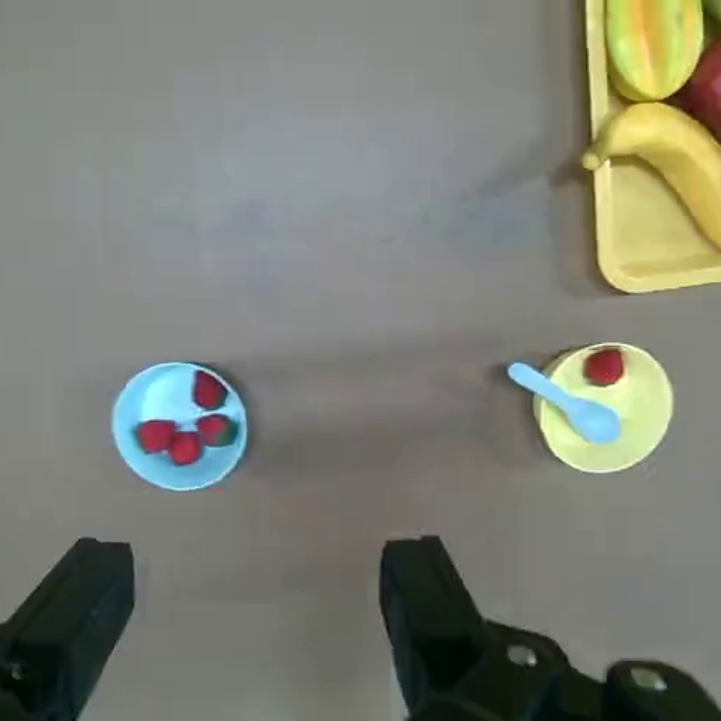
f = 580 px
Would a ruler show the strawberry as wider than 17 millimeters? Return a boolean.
true
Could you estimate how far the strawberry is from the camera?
roughly 520 millimeters
